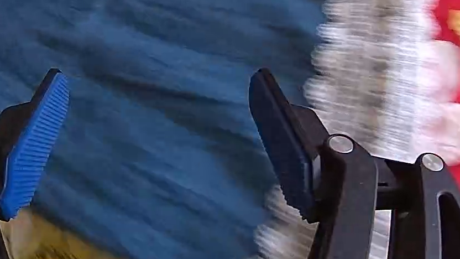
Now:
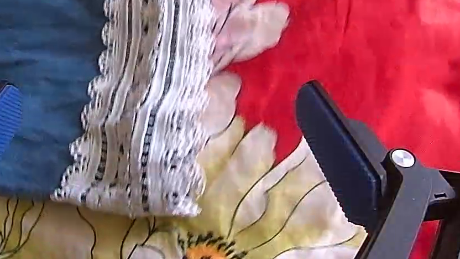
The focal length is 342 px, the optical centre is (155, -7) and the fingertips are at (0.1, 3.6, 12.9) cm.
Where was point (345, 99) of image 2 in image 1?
out of view
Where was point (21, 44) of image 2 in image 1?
[194, 71]
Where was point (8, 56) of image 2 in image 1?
[172, 80]
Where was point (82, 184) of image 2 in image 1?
out of view
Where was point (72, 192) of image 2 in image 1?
out of view
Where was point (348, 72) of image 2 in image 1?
out of view
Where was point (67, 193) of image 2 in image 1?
out of view
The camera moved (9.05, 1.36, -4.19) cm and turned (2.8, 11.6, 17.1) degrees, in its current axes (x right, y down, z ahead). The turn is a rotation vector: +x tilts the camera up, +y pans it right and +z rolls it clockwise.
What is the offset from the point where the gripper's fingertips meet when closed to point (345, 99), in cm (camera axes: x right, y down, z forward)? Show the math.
Same point in image 1: out of view, so can't triangulate
Depth by eye ≈ 14.3 cm
Right of the camera ≈ 9.3 cm
Down from the camera ≈ 5.2 cm
Offset = (right, down, depth) - fingertips = (9.3, 5.2, 14.3) - (0.1, 3.6, 12.9) = (9.2, 1.6, 1.4) cm
Between the fingers? no
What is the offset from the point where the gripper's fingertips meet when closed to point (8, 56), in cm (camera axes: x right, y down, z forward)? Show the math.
Same point in image 1: (172, 80)
Lens distortion: too large to triangulate
Depth by eye ≈ 21.6 cm
Right of the camera ≈ -10.1 cm
Down from the camera ≈ 4.3 cm
Offset = (right, down, depth) - fingertips = (-10.1, 4.3, 21.6) - (0.1, 3.6, 12.9) = (-10.2, 0.7, 8.7) cm
Between the fingers? no
